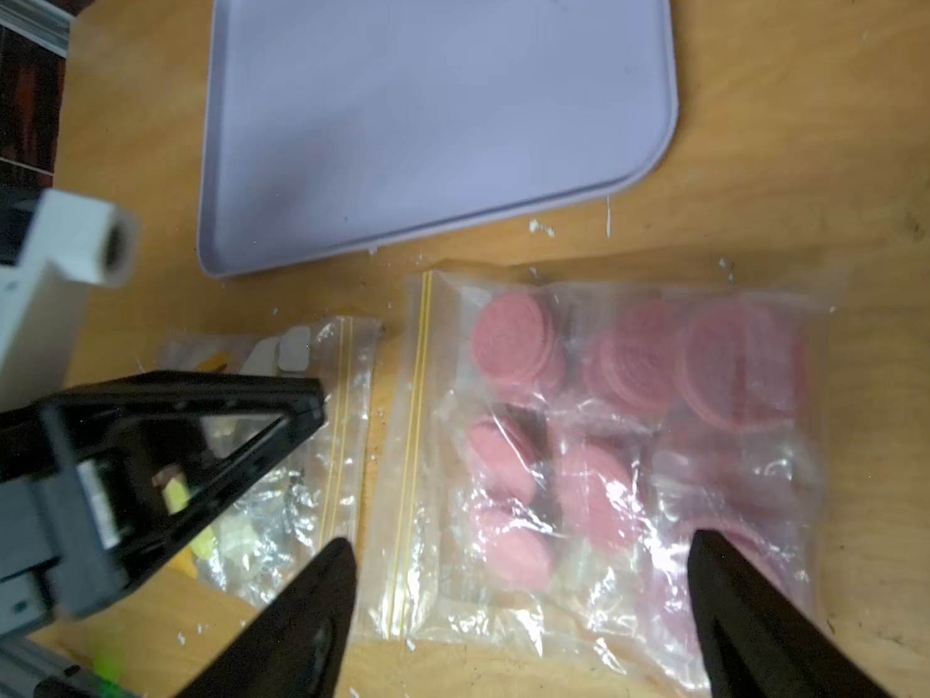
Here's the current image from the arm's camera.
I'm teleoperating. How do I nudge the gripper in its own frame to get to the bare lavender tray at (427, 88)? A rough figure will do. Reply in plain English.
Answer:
Approximately 6 cm left, 9 cm up and 24 cm forward.
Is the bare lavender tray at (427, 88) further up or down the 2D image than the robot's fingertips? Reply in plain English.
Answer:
The bare lavender tray at (427, 88) is further up in the 2D image.
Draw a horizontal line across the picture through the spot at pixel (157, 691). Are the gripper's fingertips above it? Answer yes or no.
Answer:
Yes.
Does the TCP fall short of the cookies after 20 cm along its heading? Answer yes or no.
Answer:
no
